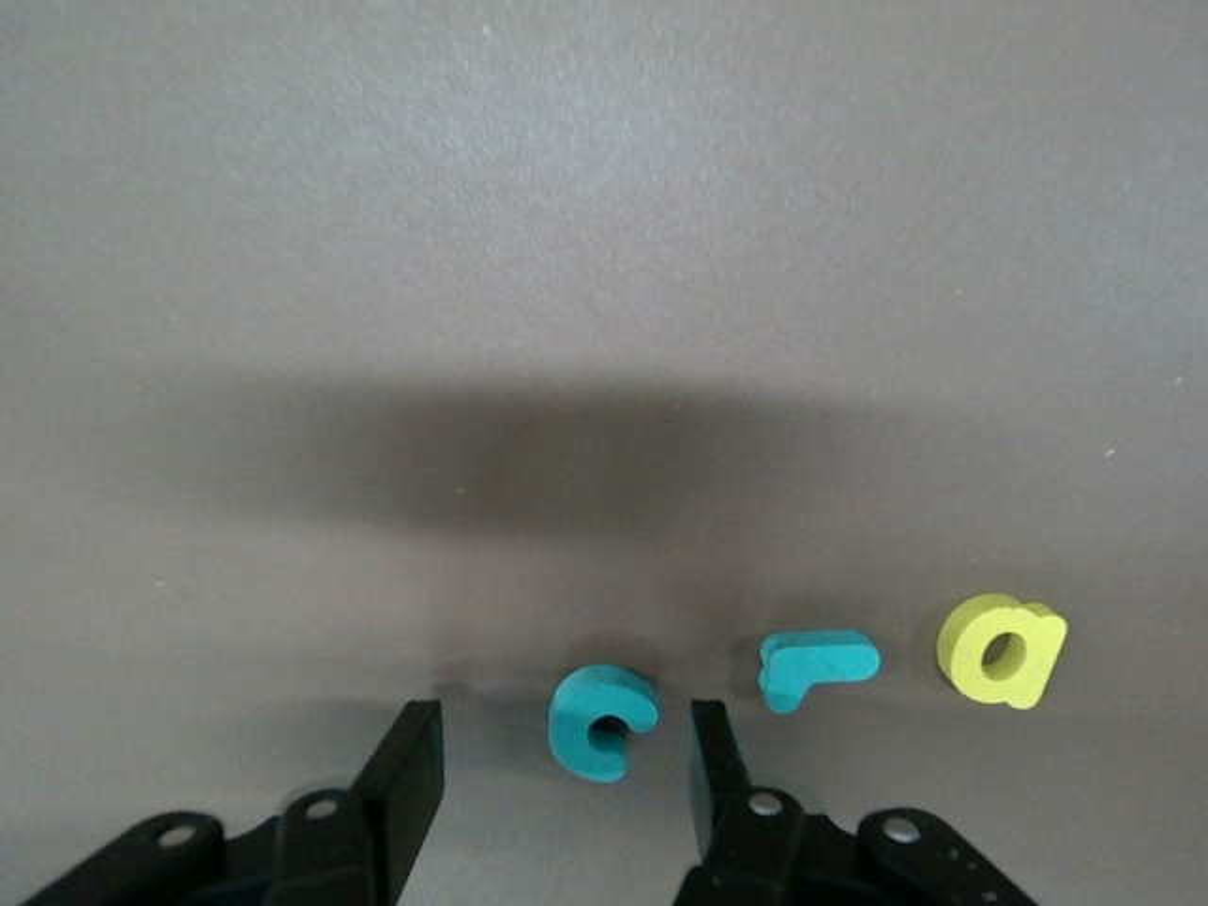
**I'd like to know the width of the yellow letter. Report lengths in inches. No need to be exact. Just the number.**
1

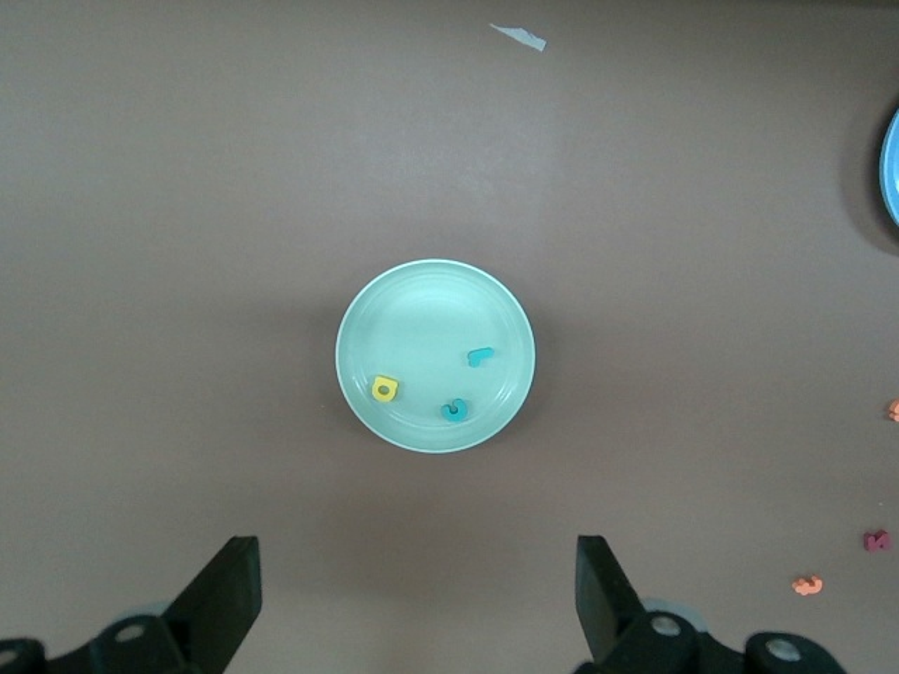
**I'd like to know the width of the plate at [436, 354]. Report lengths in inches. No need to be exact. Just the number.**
8

